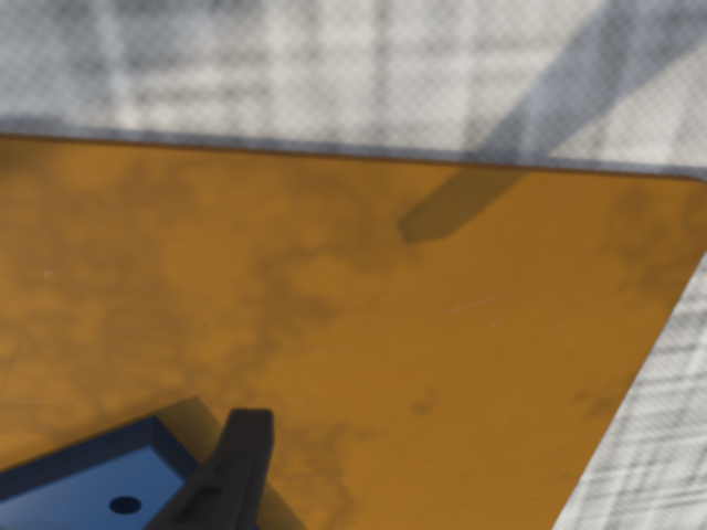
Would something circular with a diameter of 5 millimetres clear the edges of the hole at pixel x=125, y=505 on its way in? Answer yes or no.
Yes.
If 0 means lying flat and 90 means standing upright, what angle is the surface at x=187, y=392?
Approximately 0°.
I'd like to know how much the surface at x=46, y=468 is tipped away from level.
Approximately 90°.
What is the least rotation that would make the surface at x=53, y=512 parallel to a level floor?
Approximately 0°.
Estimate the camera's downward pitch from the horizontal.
Approximately 53°.
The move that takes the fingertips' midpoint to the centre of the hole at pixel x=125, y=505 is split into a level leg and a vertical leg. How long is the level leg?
Approximately 94 millimetres.
